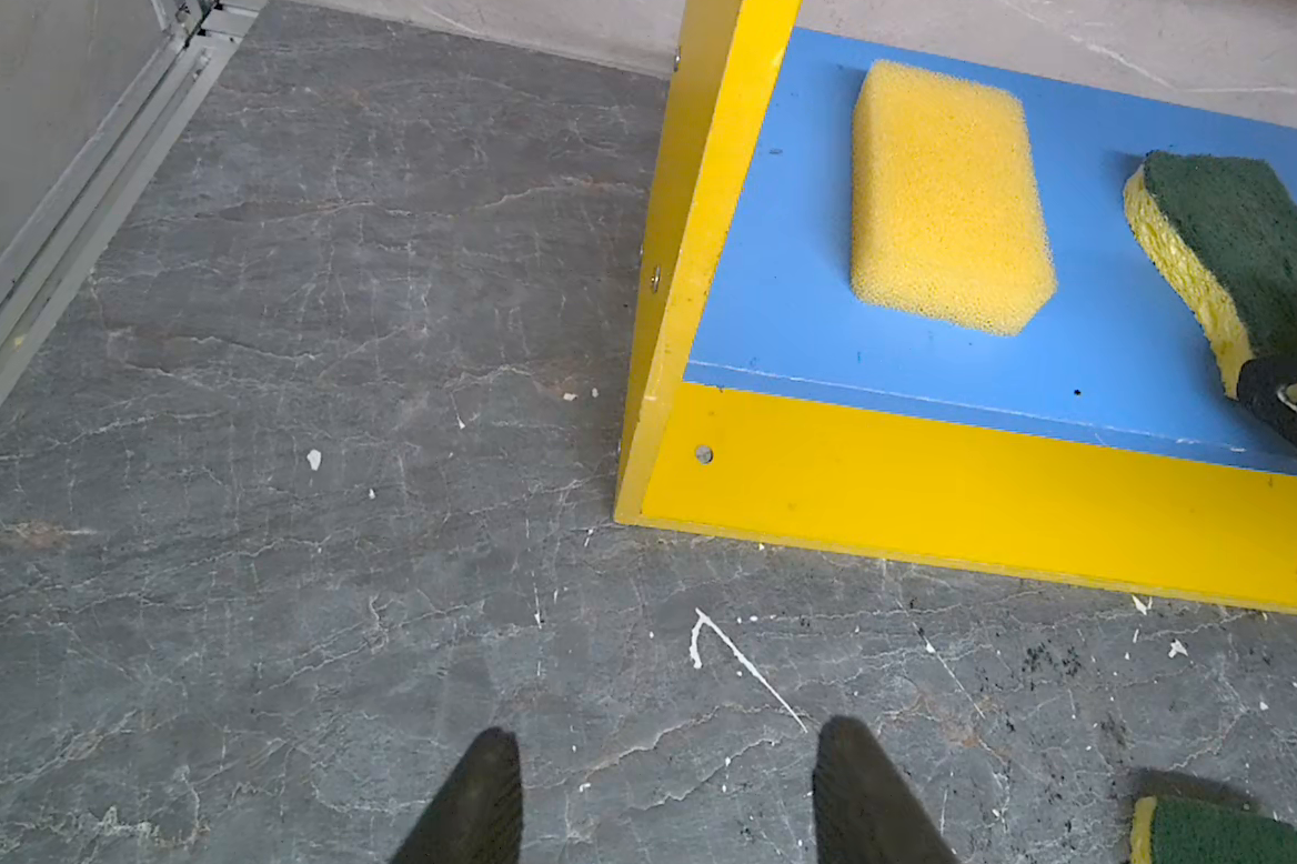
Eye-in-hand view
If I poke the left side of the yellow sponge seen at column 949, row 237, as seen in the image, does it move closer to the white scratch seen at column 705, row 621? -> no
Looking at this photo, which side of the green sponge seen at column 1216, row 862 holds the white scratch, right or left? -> left
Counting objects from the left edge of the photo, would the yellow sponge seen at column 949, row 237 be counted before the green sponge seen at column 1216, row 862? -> yes
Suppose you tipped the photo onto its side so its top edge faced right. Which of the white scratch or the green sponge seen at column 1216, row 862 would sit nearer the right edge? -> the white scratch
